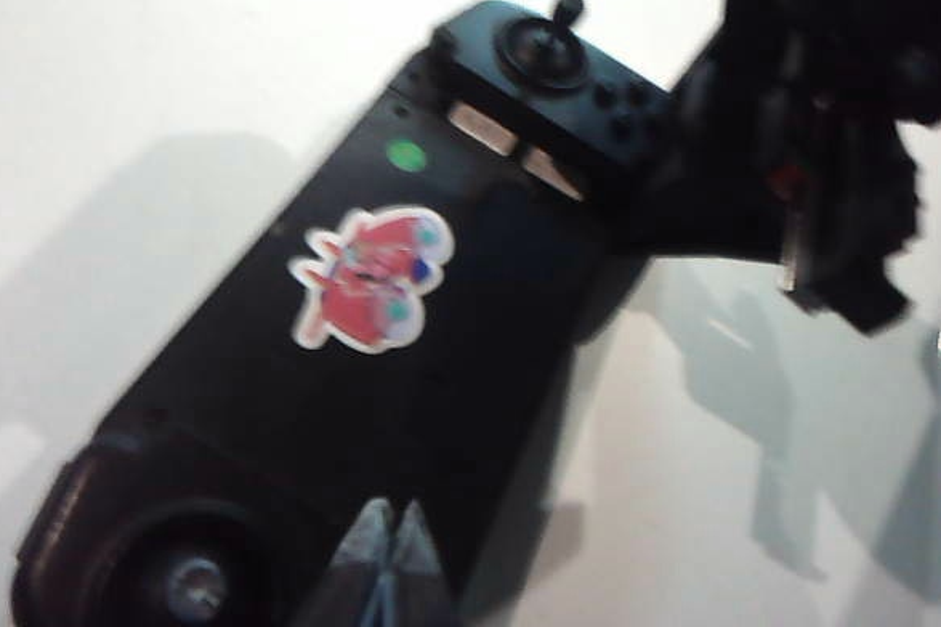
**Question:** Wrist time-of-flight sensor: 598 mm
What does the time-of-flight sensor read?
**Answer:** 598 mm

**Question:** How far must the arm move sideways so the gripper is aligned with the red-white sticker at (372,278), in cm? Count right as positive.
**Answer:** -1.4

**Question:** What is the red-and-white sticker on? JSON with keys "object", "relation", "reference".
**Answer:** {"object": "red-and-white sticker", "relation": "on", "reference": "black device with thumbsticks"}

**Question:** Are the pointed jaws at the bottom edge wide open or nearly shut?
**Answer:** Nearly shut, with a small gap

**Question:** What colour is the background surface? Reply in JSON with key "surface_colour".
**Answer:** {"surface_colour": "white"}

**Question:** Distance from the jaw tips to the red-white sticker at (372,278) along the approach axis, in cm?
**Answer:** 8.6

